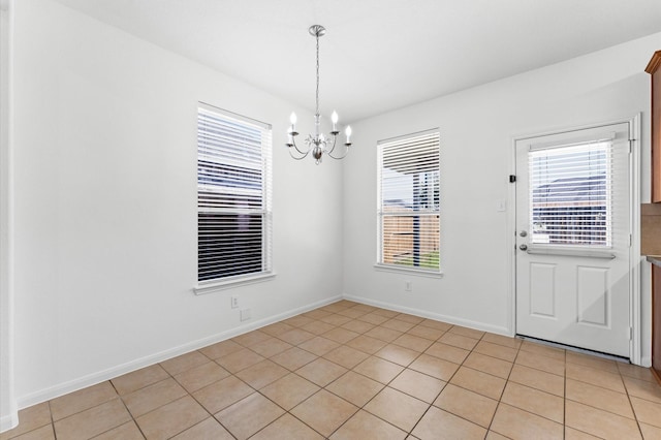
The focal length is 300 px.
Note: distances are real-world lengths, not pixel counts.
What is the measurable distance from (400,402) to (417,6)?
9.31ft

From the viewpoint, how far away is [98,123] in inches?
92.8

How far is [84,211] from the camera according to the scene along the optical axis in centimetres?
228

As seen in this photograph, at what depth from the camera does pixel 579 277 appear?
2832mm

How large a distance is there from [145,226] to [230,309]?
1.24m

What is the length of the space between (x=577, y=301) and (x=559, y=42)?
7.76ft

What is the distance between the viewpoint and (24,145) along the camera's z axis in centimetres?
204

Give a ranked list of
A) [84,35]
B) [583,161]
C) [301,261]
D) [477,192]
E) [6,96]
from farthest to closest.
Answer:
[301,261] → [477,192] → [583,161] → [84,35] → [6,96]

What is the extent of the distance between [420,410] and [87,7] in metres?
3.74

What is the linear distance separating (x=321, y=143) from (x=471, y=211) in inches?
81.4

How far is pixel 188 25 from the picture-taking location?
7.91 feet

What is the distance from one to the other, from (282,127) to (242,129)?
1.89 ft

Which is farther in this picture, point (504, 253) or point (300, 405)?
point (504, 253)

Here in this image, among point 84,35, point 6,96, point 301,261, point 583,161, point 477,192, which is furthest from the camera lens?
point 301,261

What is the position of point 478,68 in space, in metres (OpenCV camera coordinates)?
(1.51, -1.55, 3.04)

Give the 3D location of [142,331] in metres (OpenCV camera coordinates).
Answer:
(-1.63, 0.96, 2.58)

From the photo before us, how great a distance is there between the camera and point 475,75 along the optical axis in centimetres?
319

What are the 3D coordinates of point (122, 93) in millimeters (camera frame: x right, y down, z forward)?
(-1729, -1051, 2475)

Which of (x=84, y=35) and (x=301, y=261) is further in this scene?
(x=301, y=261)

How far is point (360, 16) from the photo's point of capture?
2283 mm

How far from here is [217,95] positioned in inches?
123

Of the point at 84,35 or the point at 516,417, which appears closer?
the point at 516,417

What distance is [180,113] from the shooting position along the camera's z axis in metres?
2.86
